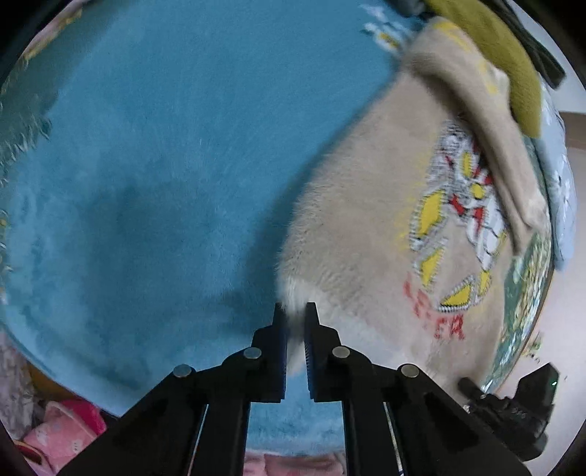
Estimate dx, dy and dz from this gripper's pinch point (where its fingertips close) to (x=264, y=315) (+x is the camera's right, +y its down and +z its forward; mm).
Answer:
(-17, 6, 7)

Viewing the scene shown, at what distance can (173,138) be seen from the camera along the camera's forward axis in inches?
4.03

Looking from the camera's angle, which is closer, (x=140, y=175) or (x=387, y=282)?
(x=140, y=175)

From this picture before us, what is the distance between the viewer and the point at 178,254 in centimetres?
11.6

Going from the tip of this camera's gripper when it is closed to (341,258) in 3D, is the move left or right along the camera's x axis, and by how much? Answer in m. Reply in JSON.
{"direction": "right", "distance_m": 0.029}

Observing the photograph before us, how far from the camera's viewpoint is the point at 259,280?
0.133m

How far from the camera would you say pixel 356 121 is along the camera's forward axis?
0.422 ft

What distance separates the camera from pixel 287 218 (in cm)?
13.0

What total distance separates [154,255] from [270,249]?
69 millimetres

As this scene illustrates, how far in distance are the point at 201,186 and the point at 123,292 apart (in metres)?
0.081

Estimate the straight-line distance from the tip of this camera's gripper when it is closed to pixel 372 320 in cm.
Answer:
5.8

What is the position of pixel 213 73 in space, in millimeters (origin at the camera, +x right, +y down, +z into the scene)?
(-48, -108, 99)

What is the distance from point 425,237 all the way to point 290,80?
0.146 m

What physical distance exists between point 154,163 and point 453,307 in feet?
0.863

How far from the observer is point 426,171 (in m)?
0.142

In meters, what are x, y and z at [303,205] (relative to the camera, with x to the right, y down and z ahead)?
(0.006, -0.026, 0.129)

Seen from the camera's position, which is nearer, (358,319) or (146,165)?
(146,165)

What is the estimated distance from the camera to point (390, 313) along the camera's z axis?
148 mm

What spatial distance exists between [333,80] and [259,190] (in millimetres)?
94

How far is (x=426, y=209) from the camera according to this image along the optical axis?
0.146 m

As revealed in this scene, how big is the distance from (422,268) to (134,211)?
199mm

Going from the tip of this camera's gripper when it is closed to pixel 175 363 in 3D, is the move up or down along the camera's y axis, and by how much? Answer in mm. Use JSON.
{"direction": "down", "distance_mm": 43}

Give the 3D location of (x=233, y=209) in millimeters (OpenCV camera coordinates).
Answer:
(-32, -22, 121)

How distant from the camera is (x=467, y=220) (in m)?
0.158

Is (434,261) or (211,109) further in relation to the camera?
(434,261)
